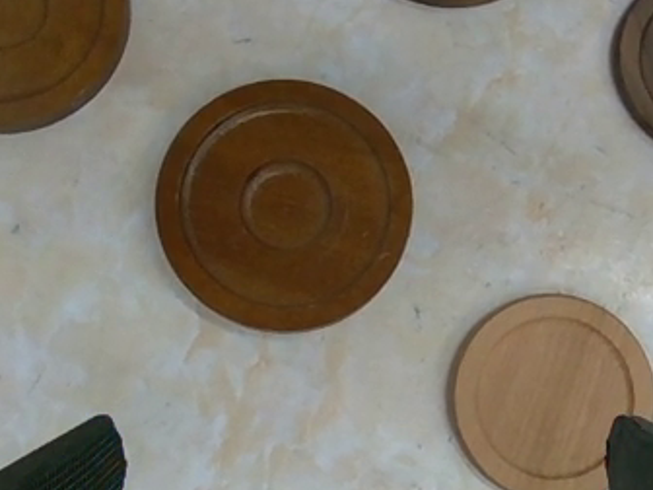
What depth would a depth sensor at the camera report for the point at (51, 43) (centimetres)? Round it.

38 centimetres

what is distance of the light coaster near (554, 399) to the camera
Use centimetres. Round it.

35 centimetres

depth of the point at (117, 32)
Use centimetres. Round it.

38 centimetres

